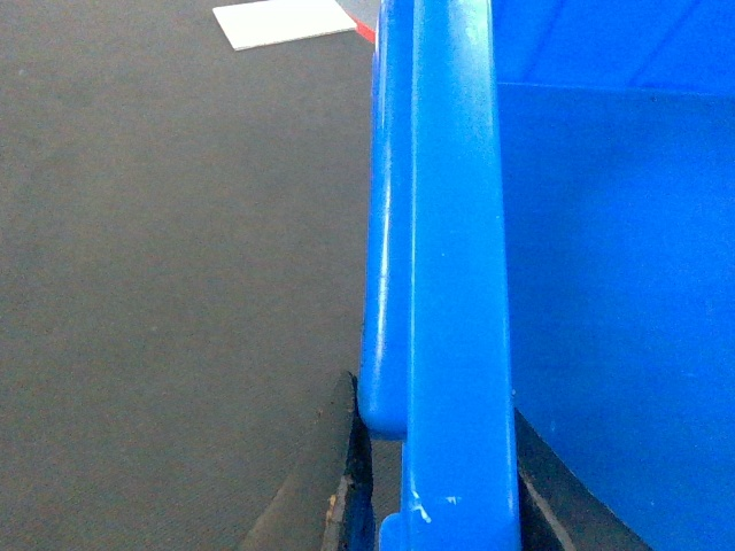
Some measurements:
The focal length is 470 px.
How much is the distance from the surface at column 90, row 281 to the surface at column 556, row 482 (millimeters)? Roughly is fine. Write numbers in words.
four hundred forty-one millimetres
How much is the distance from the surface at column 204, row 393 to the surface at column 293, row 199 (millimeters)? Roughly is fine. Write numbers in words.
two hundred twenty-seven millimetres
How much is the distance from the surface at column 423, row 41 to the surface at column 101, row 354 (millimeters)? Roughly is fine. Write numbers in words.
three hundred sixty-nine millimetres
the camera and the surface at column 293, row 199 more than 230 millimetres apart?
yes
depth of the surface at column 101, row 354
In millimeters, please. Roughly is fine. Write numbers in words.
three hundred sixty-one millimetres
